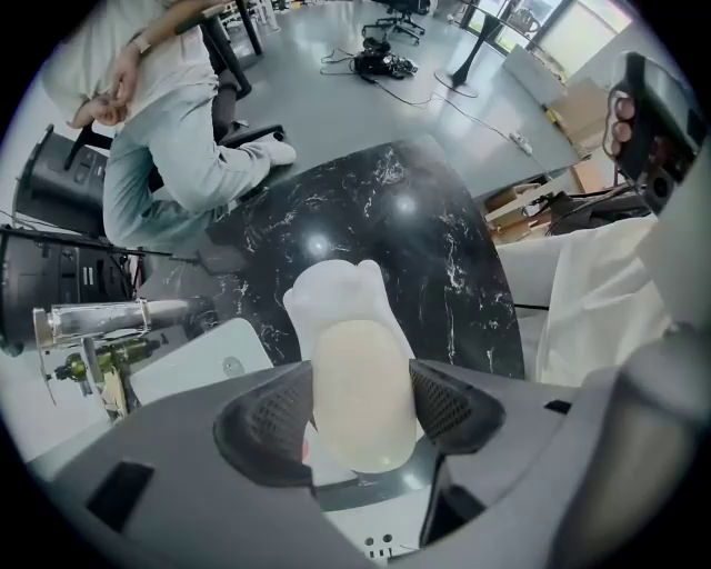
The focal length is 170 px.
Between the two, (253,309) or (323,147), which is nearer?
(253,309)

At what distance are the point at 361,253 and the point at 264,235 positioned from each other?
0.357 ft

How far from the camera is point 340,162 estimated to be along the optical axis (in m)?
0.17

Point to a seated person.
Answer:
(167, 121)

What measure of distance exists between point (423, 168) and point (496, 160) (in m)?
1.32

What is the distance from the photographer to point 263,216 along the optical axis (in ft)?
0.55

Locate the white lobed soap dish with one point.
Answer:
(332,292)

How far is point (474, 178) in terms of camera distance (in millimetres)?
822

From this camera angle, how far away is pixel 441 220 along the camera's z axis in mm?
173

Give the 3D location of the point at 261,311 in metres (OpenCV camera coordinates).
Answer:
(-0.104, 0.032, 0.165)

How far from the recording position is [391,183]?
0.17 meters

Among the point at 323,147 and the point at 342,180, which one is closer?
the point at 342,180

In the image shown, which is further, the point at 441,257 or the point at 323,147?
the point at 323,147

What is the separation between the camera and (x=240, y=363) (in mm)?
168

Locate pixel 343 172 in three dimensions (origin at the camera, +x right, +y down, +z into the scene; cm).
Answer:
(-1.6, -12.5, 17.1)

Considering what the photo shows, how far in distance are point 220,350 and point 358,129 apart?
3.685 feet

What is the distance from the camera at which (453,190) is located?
6.77 inches

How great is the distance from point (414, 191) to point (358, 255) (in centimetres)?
9.9

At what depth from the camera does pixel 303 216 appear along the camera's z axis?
169 millimetres

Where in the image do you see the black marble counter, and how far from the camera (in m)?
[434,240], 0.172 m
